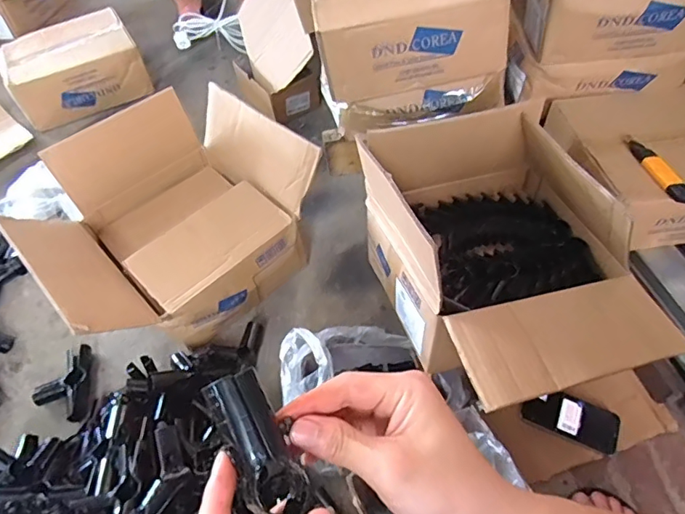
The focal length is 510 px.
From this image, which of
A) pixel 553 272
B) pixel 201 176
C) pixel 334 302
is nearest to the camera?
pixel 553 272

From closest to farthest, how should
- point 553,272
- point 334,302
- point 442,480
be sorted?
point 442,480 → point 553,272 → point 334,302

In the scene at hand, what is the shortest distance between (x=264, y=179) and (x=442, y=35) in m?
0.409

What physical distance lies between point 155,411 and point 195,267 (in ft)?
0.776

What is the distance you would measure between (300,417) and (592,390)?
2.216 feet

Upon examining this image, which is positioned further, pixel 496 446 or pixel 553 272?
pixel 553 272

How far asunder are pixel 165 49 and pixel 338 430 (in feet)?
5.305

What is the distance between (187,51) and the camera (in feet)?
5.297

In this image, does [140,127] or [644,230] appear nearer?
[644,230]

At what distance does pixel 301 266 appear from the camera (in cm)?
104.4

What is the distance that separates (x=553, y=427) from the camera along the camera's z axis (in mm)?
773

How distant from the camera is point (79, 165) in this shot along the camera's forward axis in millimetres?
960

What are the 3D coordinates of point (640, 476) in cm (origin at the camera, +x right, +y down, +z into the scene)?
(44.3, 32.6, 73.5)

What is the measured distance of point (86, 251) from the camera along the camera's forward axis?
0.914 metres

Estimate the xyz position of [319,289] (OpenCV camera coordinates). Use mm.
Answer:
(-44, 64, 1011)

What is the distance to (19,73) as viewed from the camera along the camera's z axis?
133.8cm

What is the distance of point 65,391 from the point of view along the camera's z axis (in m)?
0.876

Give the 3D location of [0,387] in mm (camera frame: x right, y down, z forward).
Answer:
(-591, 225, 918)

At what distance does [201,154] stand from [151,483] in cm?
68.1

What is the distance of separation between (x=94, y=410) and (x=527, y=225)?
0.776 meters

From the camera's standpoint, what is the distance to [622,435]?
0.769m

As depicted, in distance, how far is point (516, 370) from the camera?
24.49 inches

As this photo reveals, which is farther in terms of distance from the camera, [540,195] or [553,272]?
[540,195]
